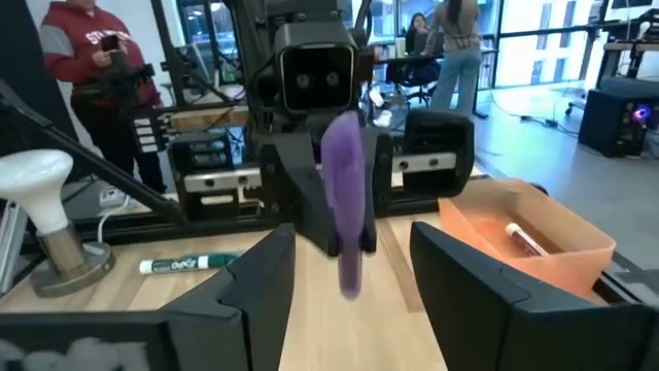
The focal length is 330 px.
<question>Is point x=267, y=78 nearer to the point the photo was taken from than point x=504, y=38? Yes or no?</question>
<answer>Yes.</answer>
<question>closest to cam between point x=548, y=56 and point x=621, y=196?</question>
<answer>Should be point x=621, y=196.</answer>
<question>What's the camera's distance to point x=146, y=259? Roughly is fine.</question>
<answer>The depth is 0.49 m.</answer>
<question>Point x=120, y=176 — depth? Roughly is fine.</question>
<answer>Maybe 0.49 m.</answer>
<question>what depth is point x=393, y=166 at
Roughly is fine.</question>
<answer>Estimated at 0.22 m.</answer>
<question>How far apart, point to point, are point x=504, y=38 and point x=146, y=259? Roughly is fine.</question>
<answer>Roughly 4.99 m in a straight line.</answer>
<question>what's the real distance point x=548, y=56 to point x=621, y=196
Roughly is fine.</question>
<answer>My estimate is 2.95 m.</answer>
